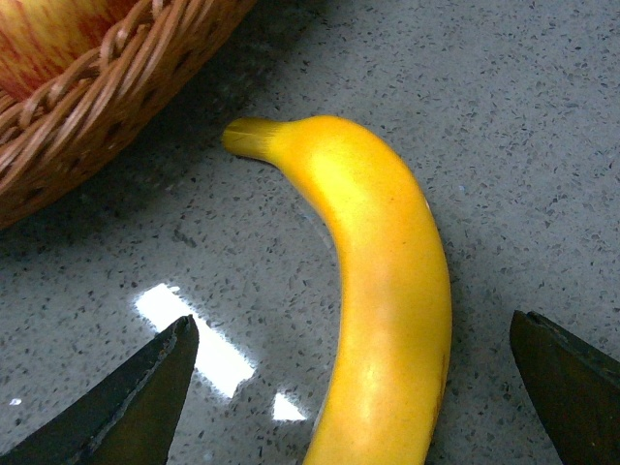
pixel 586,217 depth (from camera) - 0.15m
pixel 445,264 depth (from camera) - 0.12m
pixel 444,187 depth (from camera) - 0.16m
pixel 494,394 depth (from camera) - 0.14m
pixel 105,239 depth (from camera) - 0.16m
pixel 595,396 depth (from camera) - 0.07m
